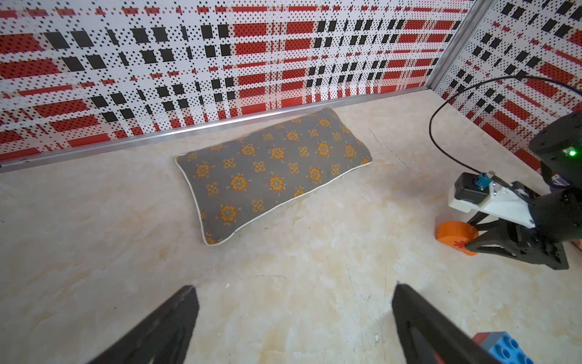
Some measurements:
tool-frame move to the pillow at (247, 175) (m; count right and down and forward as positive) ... [-0.078, 0.060, 0.248]
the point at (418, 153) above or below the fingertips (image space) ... above
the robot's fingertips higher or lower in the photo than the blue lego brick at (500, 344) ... higher
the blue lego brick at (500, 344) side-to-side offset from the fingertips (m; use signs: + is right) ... 0.217
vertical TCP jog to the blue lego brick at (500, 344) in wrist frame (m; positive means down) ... 0.154
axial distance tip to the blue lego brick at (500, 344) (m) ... 0.056
